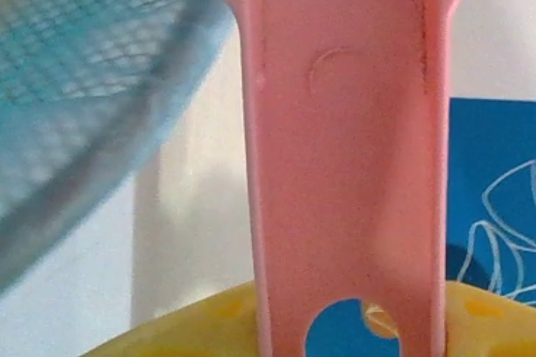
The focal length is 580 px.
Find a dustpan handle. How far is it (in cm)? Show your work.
Location: (344, 48)
Edge pixels: (253, 211), (445, 208)
Apparent size = √((445 − 253)² + (211 − 208)²) = 192 px
True size ≈ 2.5 cm
Distance from the camera = focal length × true size / apparent size = 580 × 2.5 / 192 = 7.6 cm
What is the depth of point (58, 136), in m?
0.09
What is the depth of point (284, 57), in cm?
7.3
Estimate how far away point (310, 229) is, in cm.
7.7
